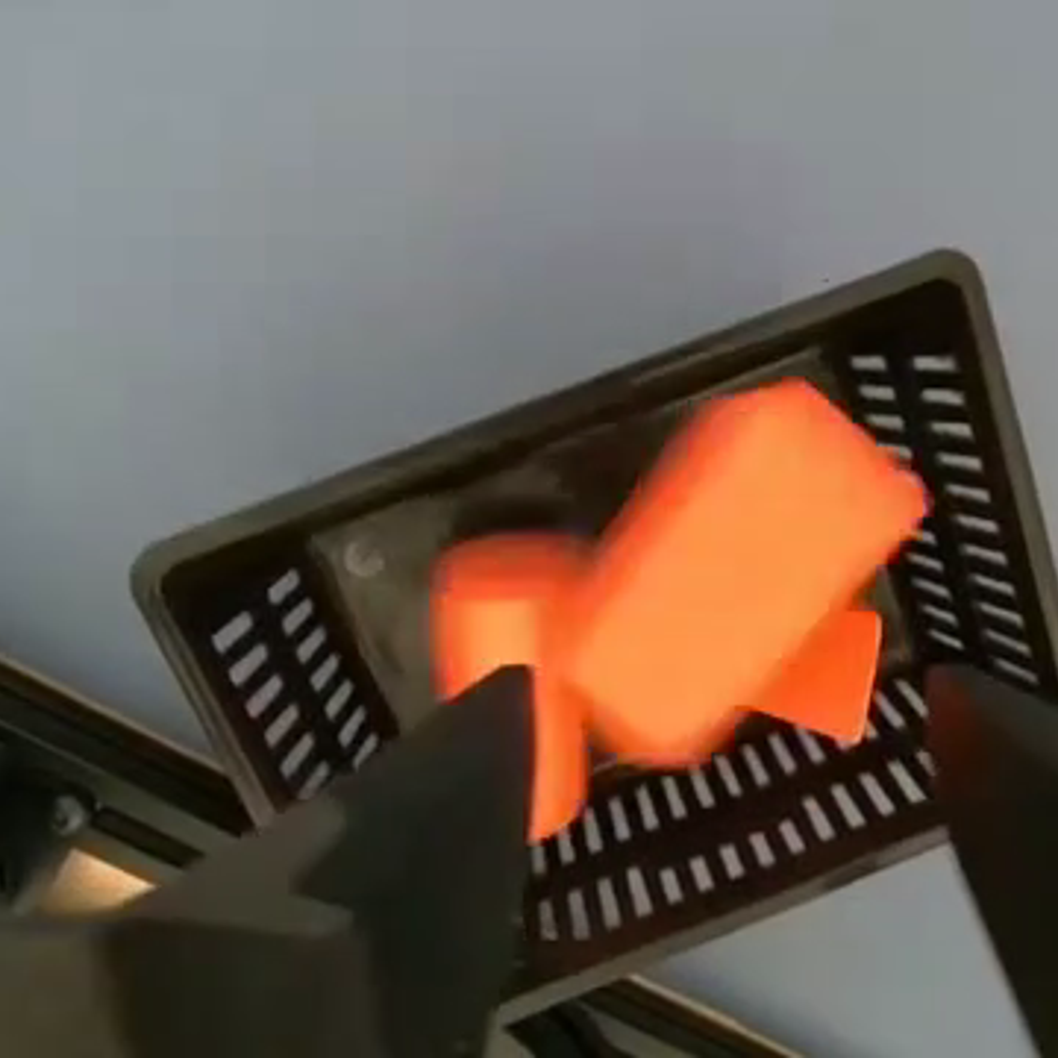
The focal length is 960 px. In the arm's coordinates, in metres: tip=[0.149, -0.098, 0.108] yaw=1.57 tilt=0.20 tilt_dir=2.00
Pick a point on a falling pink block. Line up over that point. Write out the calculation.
Falling pink block: pixel (727, 574)
Spot straight below the gripper: (652, 566)
Offset right in the image ≈ 0.013 m
Offset up in the image ≈ -0.001 m
Image right, in the arm's axes = (cos(yaw), sin(yaw)) = (cos(1.57), sin(1.57)) = (0.001, 1.000)
Image up, in the arm's axes = (-sin(yaw), cos(yaw)) = (-1.000, 0.001)
Move = offset right × image right + offset up × image up = 0.013 × (0.001, 1.000) + (-0.001) × (-1.000, 0.001) = (0.001, 0.013) m
New position = tip + move = (0.149, -0.098) + (0.001, 0.013) = (0.150, -0.085) m
Distance to move = √(0.001² + 0.013²) = 0.013 m
Lined up to begin with (within 0.02 m)? 0.013 < 0.02, so yes
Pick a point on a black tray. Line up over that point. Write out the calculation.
Black tray: pixel (991, 530)
Spot straight below the gripper: (652, 566)
Offset right in the image ≈ 0.072 m
Offset up in the image ≈ -0.001 m
Image right, in the arm's axes = (cos(yaw), sin(yaw)) = (cos(1.57), sin(1.57)) = (0.001, 1.000)
Image up, in the arm's axes = (-sin(yaw), cos(yaw)) = (-1.000, 0.001)
Move = offset right × image right + offset up × image up = 0.072 × (0.001, 1.000) + (-0.001) × (-1.000, 0.001) = (0.001, 0.072) m
New position = tip + move = (0.149, -0.098) + (0.001, 0.072) = (0.150, -0.026) m
Distance to move = √(0.001² + 0.072²) = 0.072 m
Lined up to begin with (within 0.02 m)? 0.072 ≥ 0.02, so no
